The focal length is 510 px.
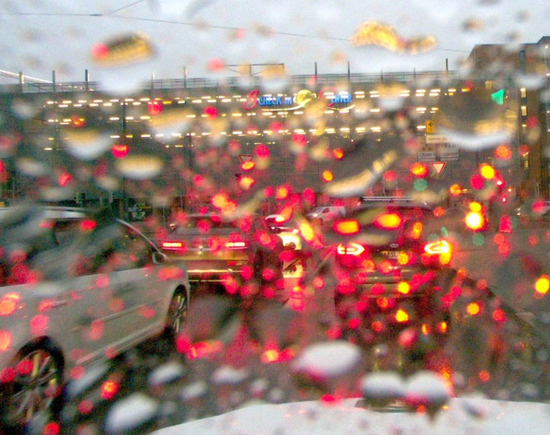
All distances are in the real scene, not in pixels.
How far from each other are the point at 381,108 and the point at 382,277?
2041 cm

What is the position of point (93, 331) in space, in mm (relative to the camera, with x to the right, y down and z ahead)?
(-1497, 977, 4935)

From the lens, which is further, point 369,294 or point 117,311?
point 369,294

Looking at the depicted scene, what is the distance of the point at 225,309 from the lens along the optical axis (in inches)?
393

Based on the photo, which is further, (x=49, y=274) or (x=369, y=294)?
(x=369, y=294)

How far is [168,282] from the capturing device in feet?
21.0

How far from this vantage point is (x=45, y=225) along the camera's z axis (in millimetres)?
4526

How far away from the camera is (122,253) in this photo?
17.7ft

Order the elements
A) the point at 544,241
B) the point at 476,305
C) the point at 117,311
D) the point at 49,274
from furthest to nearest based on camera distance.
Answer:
the point at 544,241, the point at 476,305, the point at 117,311, the point at 49,274

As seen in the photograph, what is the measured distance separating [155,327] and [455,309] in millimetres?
3886

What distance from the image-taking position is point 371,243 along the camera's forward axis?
7.13 m

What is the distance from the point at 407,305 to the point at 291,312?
1.65 meters

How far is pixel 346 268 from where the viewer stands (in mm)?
7187

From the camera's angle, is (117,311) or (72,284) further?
(117,311)

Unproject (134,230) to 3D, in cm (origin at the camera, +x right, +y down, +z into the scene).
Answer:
(-141, 13, 596)

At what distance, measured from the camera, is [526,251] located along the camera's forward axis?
47.4ft

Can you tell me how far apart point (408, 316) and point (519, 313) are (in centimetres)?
170

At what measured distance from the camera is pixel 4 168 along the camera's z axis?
44192 millimetres

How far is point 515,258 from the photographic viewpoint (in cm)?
1287

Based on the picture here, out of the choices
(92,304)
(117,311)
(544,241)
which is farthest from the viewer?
(544,241)

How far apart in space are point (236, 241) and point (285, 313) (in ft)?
8.74

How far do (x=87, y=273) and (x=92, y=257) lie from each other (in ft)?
0.92

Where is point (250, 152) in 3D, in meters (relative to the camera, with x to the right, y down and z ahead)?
(-0.93, -3.27, 26.53)
